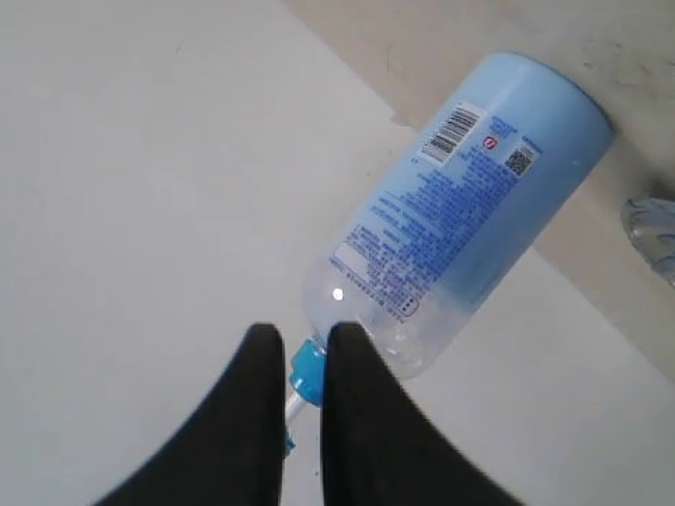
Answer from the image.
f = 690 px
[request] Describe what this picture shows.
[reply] A bottle of light blue liquid with a blue collar lies on its side on a pale surface, with dark gripper fingers reaching in from the bottom and part of a clear, shiny object at the right edge.
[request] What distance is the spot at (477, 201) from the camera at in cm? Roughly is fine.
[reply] 36
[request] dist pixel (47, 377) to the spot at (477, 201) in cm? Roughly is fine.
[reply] 44
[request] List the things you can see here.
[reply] pump bottle, gripper fingers, pale surface, clear shiny object
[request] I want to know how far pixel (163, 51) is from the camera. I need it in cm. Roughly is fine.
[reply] 59
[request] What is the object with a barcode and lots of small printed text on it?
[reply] It is a clear plastic pump bottle with light blue liquid inside.
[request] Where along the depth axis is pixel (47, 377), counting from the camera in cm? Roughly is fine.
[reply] 62
